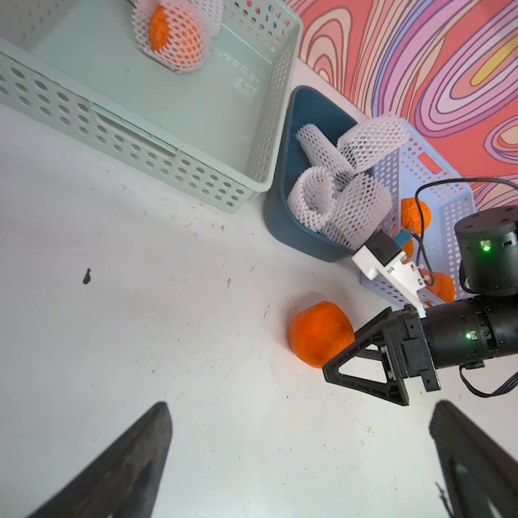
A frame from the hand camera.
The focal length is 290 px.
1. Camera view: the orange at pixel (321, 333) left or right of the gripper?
right
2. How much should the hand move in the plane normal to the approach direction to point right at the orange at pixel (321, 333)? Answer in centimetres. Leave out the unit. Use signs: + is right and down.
2.2, 12.6
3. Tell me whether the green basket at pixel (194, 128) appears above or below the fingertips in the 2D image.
above
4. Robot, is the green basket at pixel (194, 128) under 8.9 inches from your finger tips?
no
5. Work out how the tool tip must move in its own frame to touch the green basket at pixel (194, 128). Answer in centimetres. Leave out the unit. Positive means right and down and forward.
-13.5, -5.6, 33.5
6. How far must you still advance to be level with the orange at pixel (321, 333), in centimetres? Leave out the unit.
18.3
